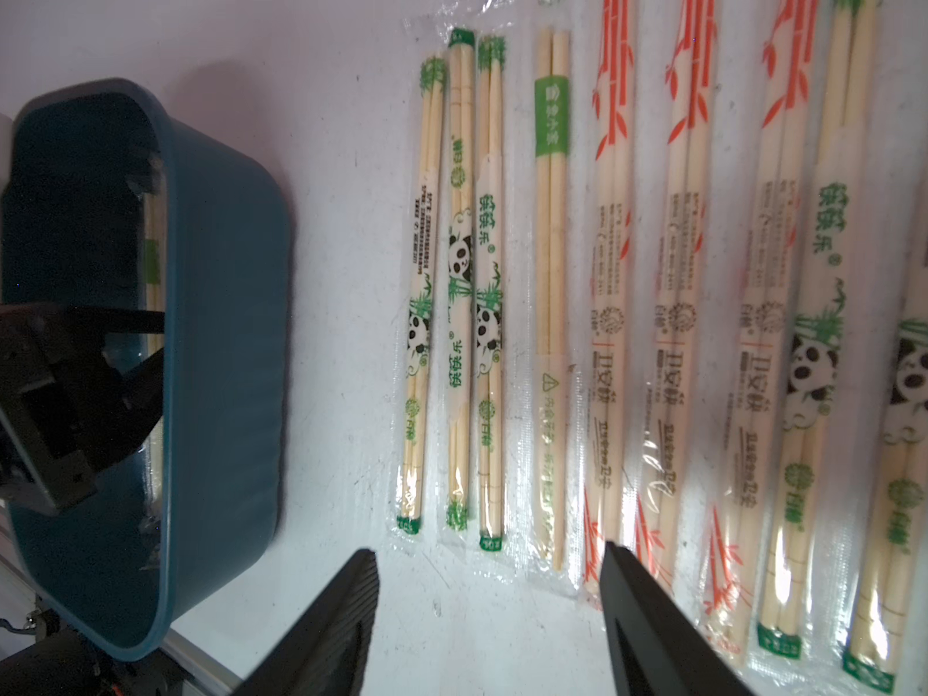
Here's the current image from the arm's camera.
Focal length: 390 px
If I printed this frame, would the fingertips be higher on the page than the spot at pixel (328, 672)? Yes.
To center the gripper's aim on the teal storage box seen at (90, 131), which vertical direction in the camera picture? Up.
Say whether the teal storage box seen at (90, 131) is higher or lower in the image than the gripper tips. Higher.
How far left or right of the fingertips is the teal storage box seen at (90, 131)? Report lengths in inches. Left 8.4 inches.
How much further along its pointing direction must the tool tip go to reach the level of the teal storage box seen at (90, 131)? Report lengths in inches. About 6.3 inches.
